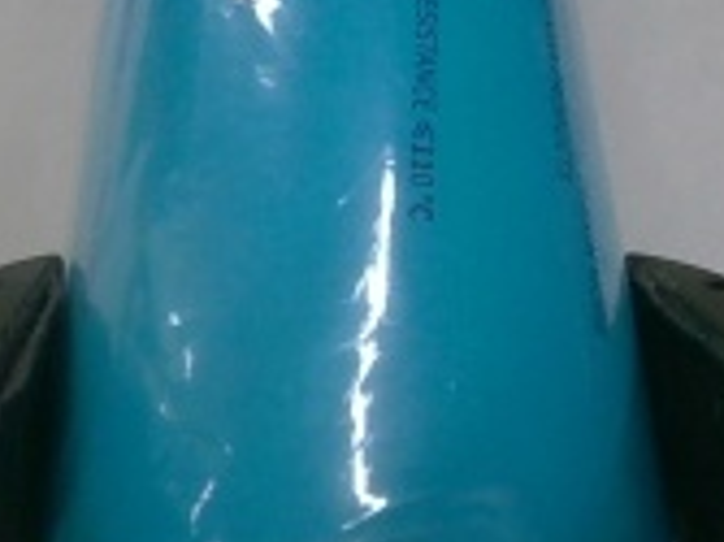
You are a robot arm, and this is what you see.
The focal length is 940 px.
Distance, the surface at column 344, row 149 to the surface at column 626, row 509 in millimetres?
36
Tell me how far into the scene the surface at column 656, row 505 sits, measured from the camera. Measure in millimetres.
81
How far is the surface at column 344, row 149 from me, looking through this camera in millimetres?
76
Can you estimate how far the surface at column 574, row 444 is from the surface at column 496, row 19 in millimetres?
38
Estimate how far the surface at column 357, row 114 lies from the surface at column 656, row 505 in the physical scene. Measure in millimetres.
41
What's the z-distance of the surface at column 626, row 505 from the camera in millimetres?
76
